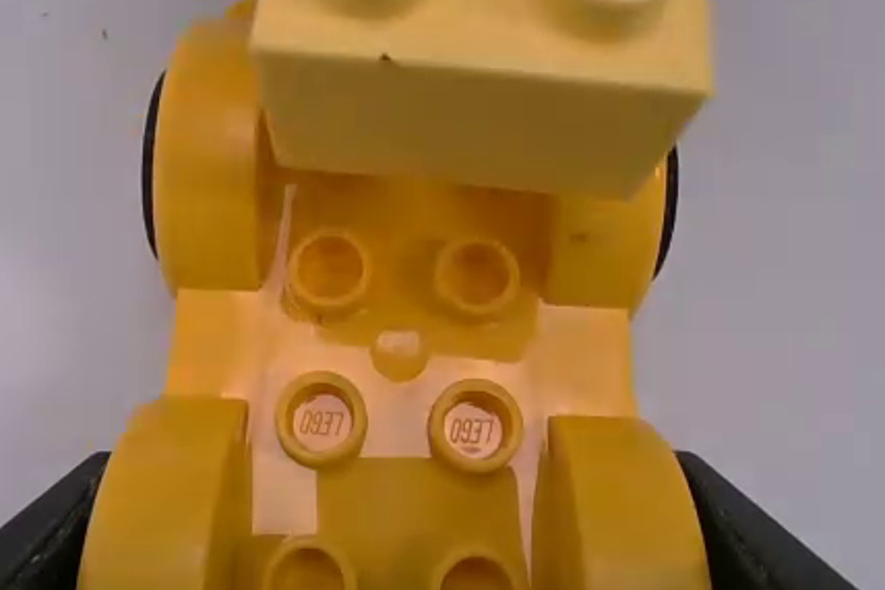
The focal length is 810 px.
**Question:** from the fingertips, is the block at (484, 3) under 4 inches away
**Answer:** yes

